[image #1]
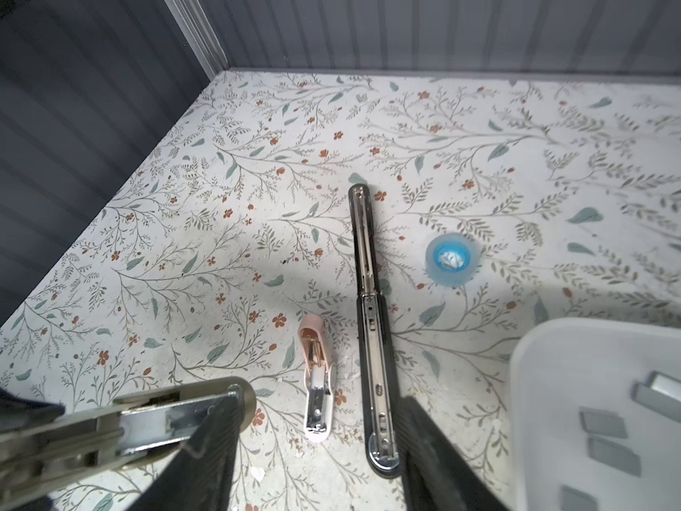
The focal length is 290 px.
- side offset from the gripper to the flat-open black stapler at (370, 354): right 5.2 centimeters
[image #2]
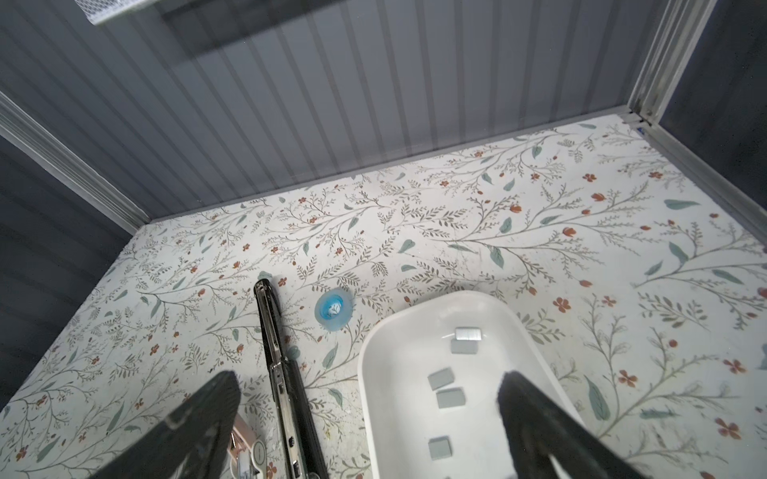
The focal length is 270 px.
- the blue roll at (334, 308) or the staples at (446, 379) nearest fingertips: the staples
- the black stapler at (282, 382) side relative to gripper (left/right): left
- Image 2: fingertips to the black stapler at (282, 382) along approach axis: 15.4 centimeters
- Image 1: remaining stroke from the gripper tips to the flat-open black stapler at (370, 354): 13.7 centimeters
